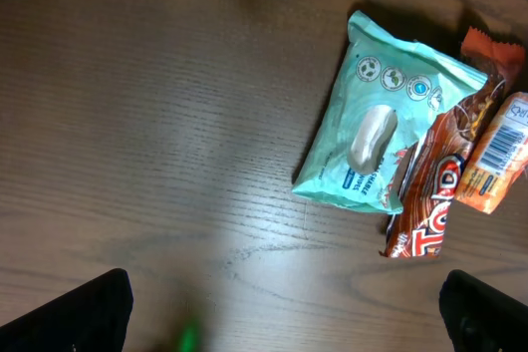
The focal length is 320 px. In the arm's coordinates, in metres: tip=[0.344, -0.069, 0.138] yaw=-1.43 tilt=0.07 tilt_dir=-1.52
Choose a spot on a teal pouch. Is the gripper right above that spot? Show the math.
Teal pouch: pixel (379, 119)
Spot straight below the gripper: (270, 127)
Gap right in the picture ~ 0.062 m
Gap up in the picture ~ 0.017 m
Picture right, in the arm's axes = (cos(yaw), sin(yaw)) = (cos(-1.43), sin(-1.43)) = (0.140, -0.990)
Picture up, in the arm's axes = (-sin(yaw), cos(yaw)) = (0.990, 0.140)
Move = gap right * picture right + gap up * picture up = 0.062 * (0.140, -0.990) + 0.017 * (0.990, 0.140) = (0.026, -0.059) m
Goal = tip + move = (0.344, -0.069) + (0.026, -0.059) = (0.370, -0.128) m
Length of the move = sqrt(0.026**2 + (-0.059)**2) = 0.064 m
Lined up (within 0.02 m)? 0.064 >= 0.02, so no
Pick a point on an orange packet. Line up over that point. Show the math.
Orange packet: pixel (506, 152)
Spot straight below the gripper: (270, 127)
Gap right in the picture ~ 0.149 m
Gap up in the picture ~ -0.005 m
Picture right, in the arm's axes = (cos(yaw), sin(yaw)) = (cos(-1.43), sin(-1.43)) = (0.140, -0.990)
Picture up, in the arm's axes = (-sin(yaw), cos(yaw)) = (0.990, 0.140)
Move = gap right * picture right + gap up * picture up = 0.149 * (0.140, -0.990) + (-0.005) * (0.990, 0.140) = (0.016, -0.148) m
Goal = tip + move = (0.344, -0.069) + (0.016, -0.148) = (0.360, -0.217) m
Length of the move = sqrt(0.016**2 + (-0.148)**2) = 0.149 m
Lined up to begin with (within 0.02 m)? 0.149 >= 0.02, so no
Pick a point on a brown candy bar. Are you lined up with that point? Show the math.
Brown candy bar: pixel (432, 187)
Spot straight below the gripper: (270, 127)
Gap right in the picture ~ 0.108 m
Gap up in the picture ~ -0.034 m
Picture right, in the arm's axes = (cos(yaw), sin(yaw)) = (cos(-1.43), sin(-1.43)) = (0.140, -0.990)
Picture up, in the arm's axes = (-sin(yaw), cos(yaw)) = (0.990, 0.140)
Move = gap right * picture right + gap up * picture up = 0.108 * (0.140, -0.990) + (-0.034) * (0.990, 0.140) = (-0.019, -0.112) m
Goal = tip + move = (0.344, -0.069) + (-0.019, -0.112) = (0.325, -0.181) m
Length of the move = sqrt((-0.019)**2 + (-0.112)**2) = 0.114 m
Lined up (within 0.02 m)? 0.114 >= 0.02, so no
